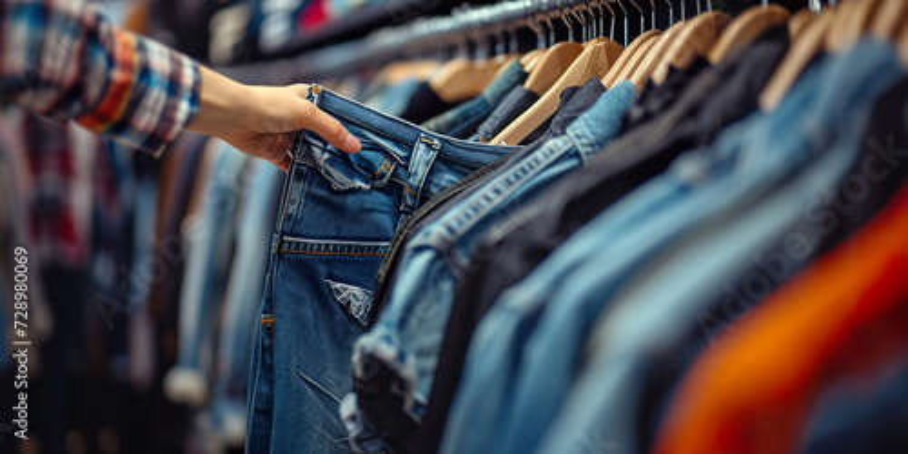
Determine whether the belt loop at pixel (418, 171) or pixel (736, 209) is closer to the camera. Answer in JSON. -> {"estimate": "pixel (736, 209)"}
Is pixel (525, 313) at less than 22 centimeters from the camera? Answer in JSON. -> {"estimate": false}
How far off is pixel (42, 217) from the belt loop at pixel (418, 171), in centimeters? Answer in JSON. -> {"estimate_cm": 56.0}
